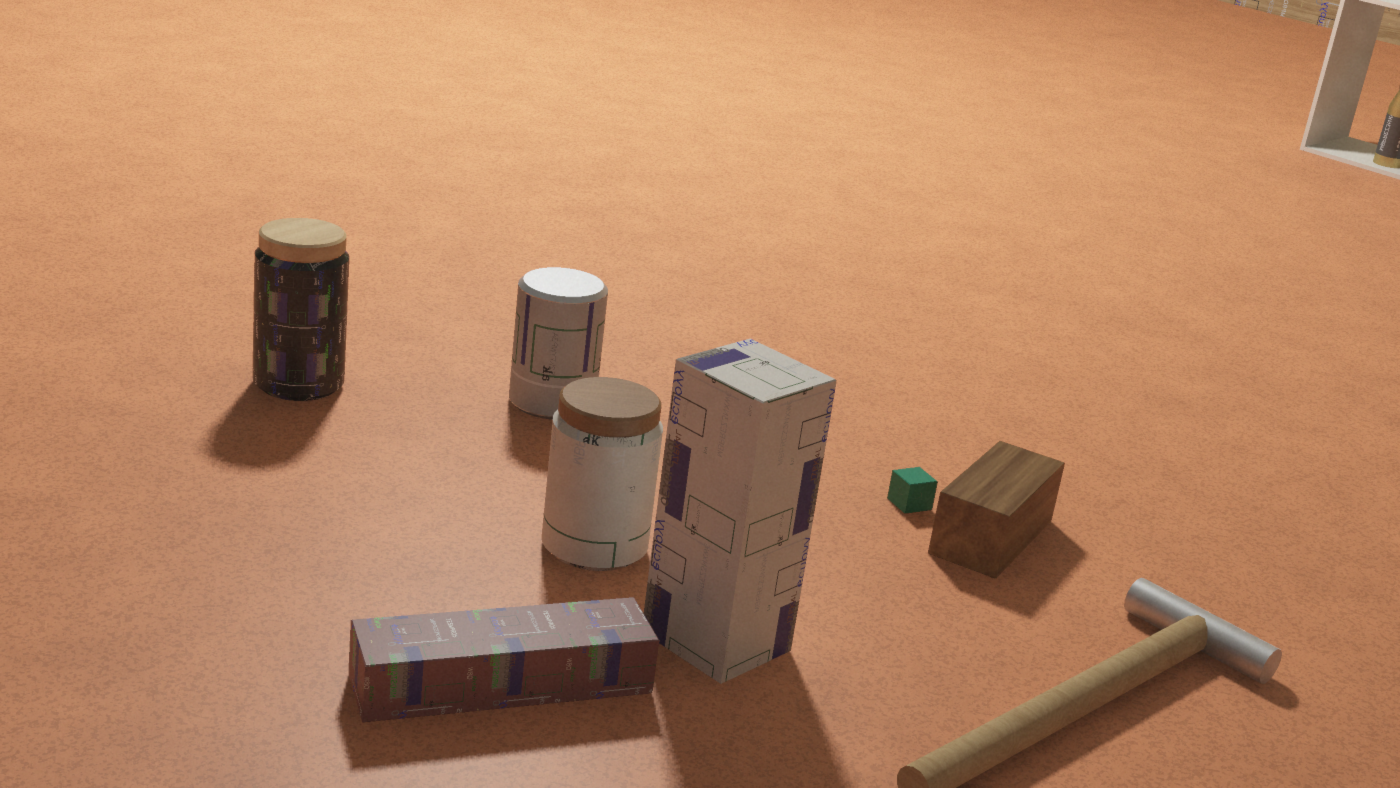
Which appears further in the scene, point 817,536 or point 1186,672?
point 817,536

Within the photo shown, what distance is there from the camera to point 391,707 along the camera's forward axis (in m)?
0.99

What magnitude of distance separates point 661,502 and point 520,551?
163 millimetres

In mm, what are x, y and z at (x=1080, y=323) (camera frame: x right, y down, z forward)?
(400, -74, 1773)

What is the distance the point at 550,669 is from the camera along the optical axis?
3.335 feet

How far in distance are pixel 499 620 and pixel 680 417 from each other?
0.547 feet

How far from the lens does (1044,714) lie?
104.2 centimetres

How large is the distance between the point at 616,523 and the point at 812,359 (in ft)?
1.55

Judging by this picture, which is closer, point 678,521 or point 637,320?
point 678,521

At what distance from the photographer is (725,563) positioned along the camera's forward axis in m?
1.04

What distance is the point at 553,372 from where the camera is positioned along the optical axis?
137.7 cm

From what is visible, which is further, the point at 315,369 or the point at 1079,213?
the point at 1079,213

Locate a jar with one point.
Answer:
(602, 473)

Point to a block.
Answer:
[912, 490]

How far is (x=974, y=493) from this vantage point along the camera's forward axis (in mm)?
1247

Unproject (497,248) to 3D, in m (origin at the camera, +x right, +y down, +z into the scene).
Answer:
(-0.212, -0.152, 1.764)

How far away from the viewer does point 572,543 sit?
3.835 feet

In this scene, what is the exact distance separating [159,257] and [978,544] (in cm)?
85.5

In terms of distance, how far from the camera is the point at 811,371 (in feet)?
3.42
